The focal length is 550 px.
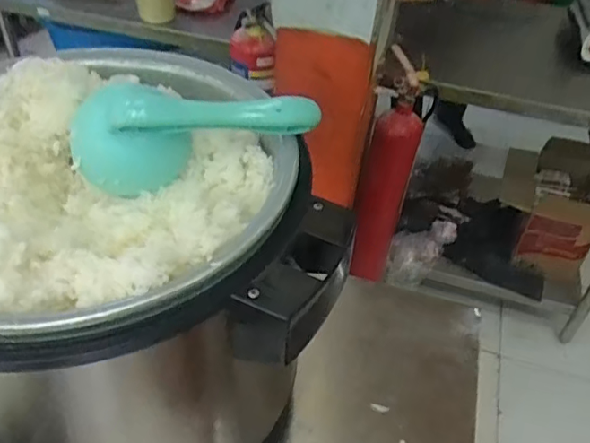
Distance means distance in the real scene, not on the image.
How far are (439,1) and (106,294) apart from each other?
3.943 feet

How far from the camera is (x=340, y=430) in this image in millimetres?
637

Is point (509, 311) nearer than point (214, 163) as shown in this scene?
No

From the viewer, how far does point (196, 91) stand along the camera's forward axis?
0.578 m

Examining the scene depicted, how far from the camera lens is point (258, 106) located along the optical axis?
17.82 inches

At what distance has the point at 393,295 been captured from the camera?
2.563 ft

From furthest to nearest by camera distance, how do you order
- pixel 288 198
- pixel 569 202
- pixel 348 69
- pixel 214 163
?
pixel 569 202, pixel 348 69, pixel 214 163, pixel 288 198

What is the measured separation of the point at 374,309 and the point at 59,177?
43.6 cm

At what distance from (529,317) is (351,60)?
3.649ft

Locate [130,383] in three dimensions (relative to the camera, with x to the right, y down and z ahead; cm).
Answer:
(-14.0, 13.8, 47.2)

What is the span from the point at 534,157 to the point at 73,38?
1522 mm

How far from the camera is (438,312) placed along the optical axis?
0.771m

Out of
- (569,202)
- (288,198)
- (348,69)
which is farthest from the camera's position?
(569,202)

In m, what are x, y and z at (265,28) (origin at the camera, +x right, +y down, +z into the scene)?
(-0.062, -0.414, 1.189)

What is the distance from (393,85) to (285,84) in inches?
11.38

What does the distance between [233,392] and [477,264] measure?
1.426 metres

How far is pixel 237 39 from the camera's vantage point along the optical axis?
125.8cm

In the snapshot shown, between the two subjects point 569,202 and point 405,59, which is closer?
point 405,59

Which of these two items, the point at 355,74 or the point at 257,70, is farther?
the point at 257,70

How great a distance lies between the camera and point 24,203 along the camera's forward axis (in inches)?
17.14

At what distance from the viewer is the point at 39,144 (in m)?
0.477

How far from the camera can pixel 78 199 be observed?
1.565 ft

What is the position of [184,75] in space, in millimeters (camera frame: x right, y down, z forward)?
(-115, -152, 578)
